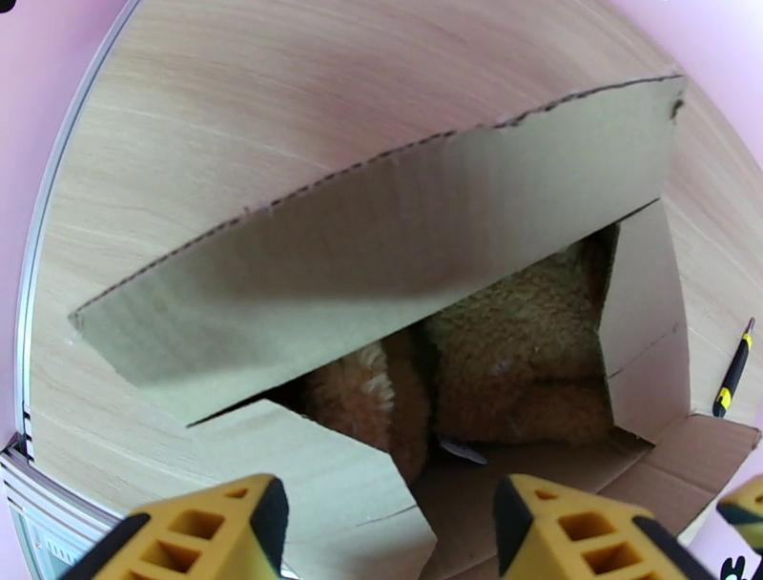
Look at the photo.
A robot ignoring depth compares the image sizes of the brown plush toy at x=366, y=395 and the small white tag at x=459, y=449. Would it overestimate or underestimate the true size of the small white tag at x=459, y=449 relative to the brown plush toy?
underestimate
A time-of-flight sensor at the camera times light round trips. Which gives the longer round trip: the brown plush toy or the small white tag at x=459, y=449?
the small white tag
